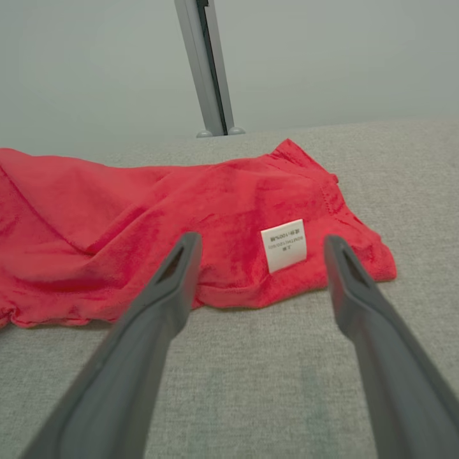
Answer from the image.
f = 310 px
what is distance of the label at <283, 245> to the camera About 0.18 m.
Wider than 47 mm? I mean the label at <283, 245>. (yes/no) No.
